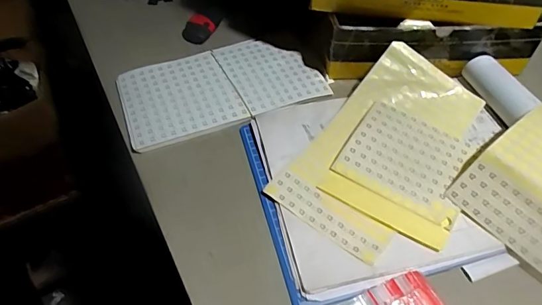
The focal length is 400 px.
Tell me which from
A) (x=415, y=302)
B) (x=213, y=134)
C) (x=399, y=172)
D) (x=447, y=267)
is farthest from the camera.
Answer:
(x=213, y=134)

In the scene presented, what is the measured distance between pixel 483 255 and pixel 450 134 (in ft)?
0.43

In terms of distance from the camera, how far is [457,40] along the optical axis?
1.510 ft

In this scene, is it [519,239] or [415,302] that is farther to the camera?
[519,239]

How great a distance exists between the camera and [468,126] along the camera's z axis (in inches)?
17.09

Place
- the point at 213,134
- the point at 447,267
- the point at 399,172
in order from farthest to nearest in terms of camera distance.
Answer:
the point at 213,134 > the point at 399,172 > the point at 447,267

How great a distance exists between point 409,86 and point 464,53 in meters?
0.09

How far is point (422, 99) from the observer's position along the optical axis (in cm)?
44.9

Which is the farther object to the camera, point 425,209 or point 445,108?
point 445,108

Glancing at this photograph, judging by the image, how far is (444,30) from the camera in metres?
0.45

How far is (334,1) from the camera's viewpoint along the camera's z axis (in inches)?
17.67

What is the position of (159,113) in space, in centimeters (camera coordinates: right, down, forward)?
(-12.5, -4.4, 44.8)

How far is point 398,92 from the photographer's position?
0.45 m

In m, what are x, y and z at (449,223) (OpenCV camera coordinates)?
(0.164, 0.065, 0.368)

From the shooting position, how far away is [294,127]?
0.44 meters

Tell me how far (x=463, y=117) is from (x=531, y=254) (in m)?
0.16

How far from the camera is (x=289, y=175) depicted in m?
0.40

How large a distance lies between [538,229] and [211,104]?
0.34m

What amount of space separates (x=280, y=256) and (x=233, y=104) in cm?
18.8

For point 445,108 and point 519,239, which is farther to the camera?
point 445,108

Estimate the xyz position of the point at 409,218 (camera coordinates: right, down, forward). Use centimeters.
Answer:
(12.7, 6.1, 37.0)

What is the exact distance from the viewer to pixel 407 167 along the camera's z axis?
15.85 inches

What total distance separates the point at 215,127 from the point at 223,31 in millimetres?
184
